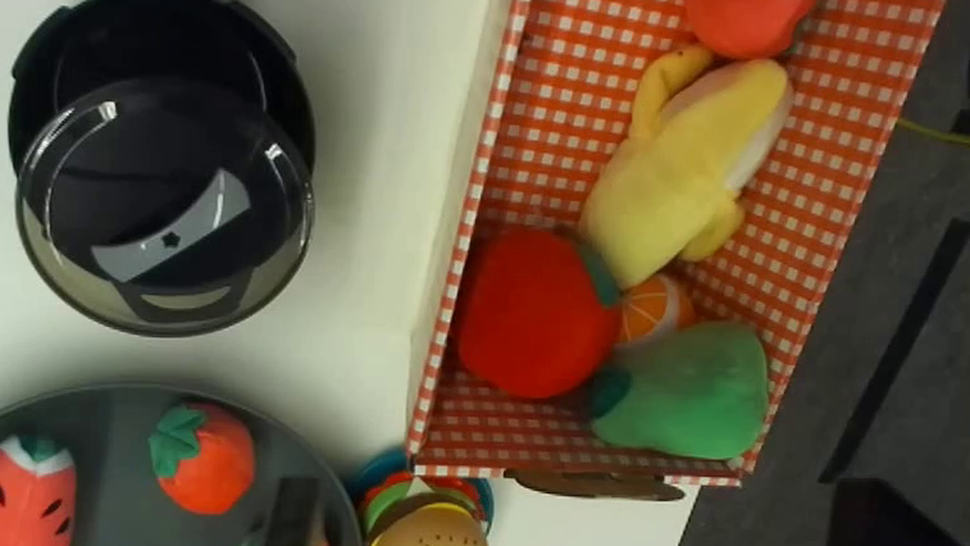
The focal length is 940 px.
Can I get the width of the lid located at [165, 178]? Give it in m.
Maybe 0.110m.
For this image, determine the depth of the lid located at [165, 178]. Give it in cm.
The lid located at [165, 178] sits about 34.9cm away.
